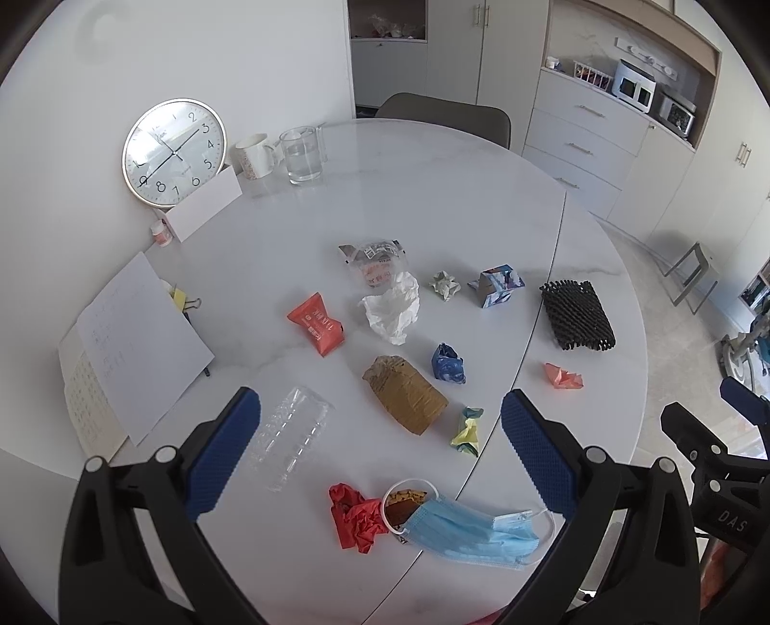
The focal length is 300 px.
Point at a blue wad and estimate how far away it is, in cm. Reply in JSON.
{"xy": [446, 362], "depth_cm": 34.4}
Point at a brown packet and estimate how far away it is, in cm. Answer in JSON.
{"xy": [403, 401], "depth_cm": 31.7}
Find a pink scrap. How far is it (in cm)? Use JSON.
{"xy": [562, 376], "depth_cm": 34.1}
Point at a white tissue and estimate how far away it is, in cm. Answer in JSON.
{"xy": [393, 312], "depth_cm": 41.4}
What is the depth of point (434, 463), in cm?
30.9
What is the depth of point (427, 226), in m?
0.525
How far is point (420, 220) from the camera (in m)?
0.534
